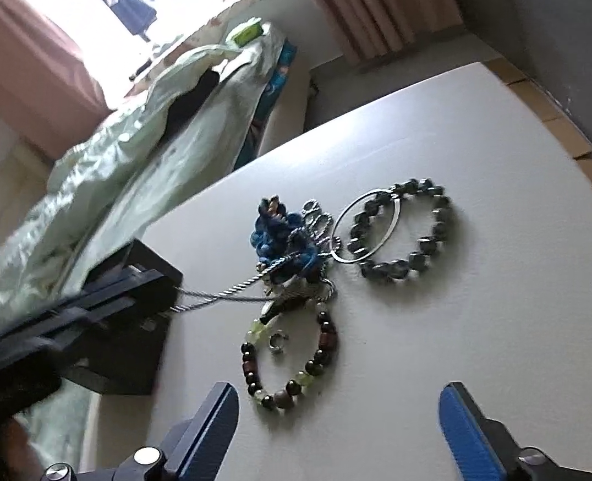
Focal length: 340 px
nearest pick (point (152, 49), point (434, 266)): Point (434, 266)
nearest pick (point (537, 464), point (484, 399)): Point (537, 464)
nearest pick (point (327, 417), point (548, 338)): Point (548, 338)
